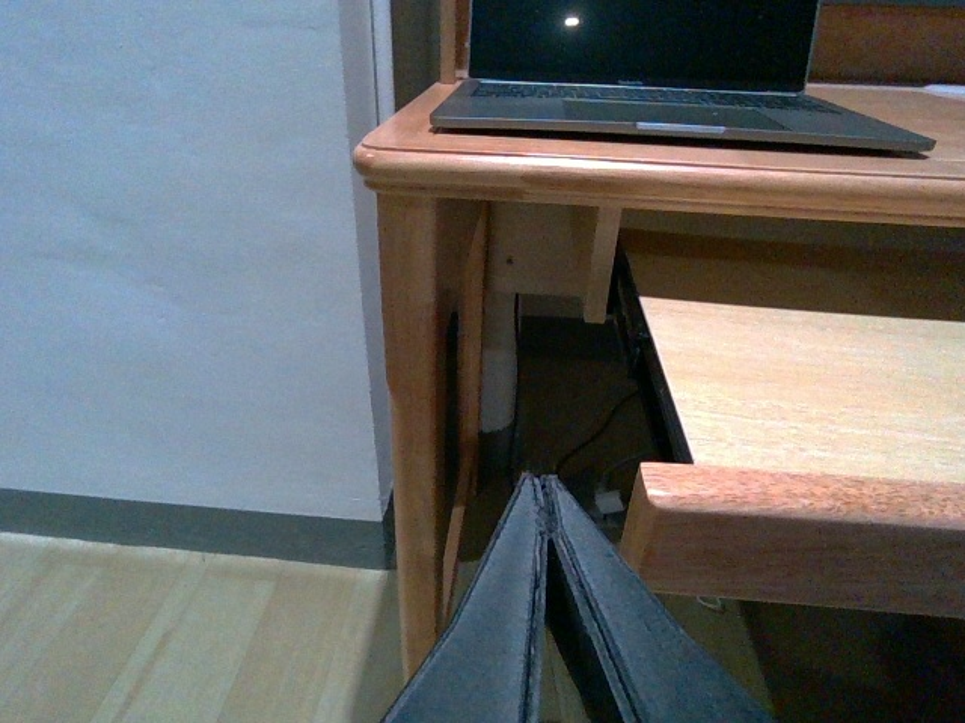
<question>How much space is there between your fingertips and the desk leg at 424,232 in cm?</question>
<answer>28.7 centimeters</answer>
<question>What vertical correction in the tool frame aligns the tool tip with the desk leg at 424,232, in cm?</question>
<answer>down: 4.1 centimeters</answer>
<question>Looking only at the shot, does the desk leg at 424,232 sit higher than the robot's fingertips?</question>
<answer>yes</answer>
